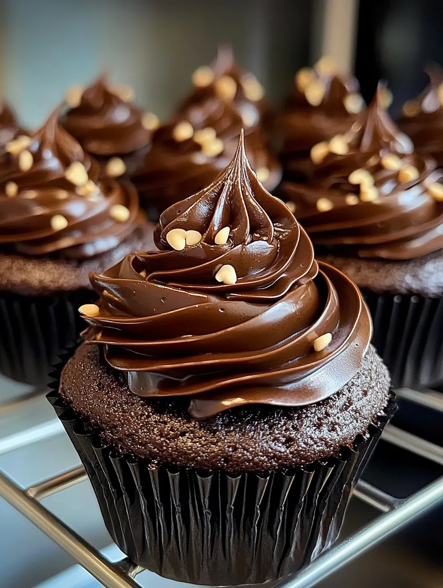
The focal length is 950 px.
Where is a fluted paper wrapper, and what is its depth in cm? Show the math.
Position in the image: (217, 509)
Endpoints: (97, 497), (342, 520)
Apparent size = √((342 − 97)² + (520 − 497)²) = 246 px
True size ≈ 5.2 cm
Depth = focal length × true size / apparent size = 950 × 5.2 / 246 = 20.1 cm
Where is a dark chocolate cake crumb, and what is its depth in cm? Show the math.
Position in the image: (226, 428)
Endpoints: (62, 395), (374, 421)
Apparent size = √((374 − 62)² + (421 − 395)²) = 313 px
True size ≈ 6.3 cm
Depth = focal length × true size / apparent size = 950 × 6.3 / 313 = 19.1 cm
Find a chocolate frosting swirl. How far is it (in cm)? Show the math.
Position in the image: (236, 316)
Endpoints: (99, 295), (367, 319)
Apparent size = √((367 − 99)² + (319 − 295)²) = 269 px
True size ≈ 5.5 cm
Depth = focal length × true size / apparent size = 950 × 5.5 / 269 = 19.4 cm
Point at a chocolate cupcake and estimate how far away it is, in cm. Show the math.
Position in the image: (207, 136)
Endpoints: (144, 207), (258, 81)
Apparent size = √((258 − 144)² + (207 − 81)²) = 170 px
True size ≈ 5.8 cm
Depth = focal length × true size / apparent size = 950 × 5.8 / 170 = 32.4 cm
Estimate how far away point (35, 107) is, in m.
0.32
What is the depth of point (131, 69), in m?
0.35
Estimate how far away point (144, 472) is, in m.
0.19
